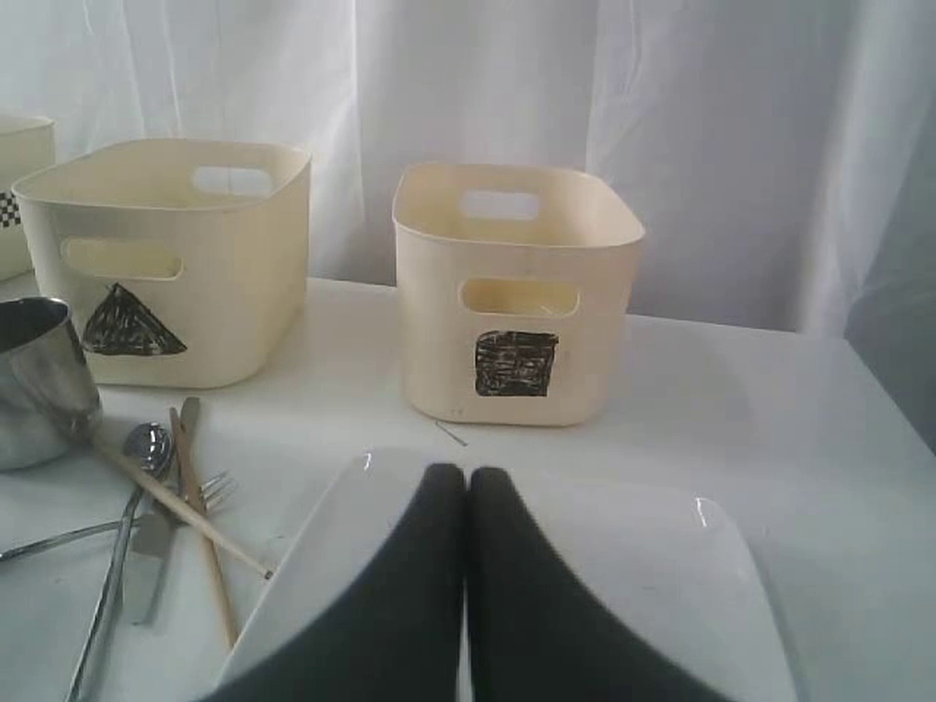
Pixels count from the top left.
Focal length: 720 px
- the spoon located at (148,442) left-right offset relative to the gripper: Left: 21.3 cm
- camera range to the big white plate located at (661,555): 41.9 cm
- forward TCP travel left to the spoon located at (148,442): 33.9 cm
- sideways and up-down end effector shift to the big white plate located at (661,555): Right: 11.6 cm / down: 20.2 cm
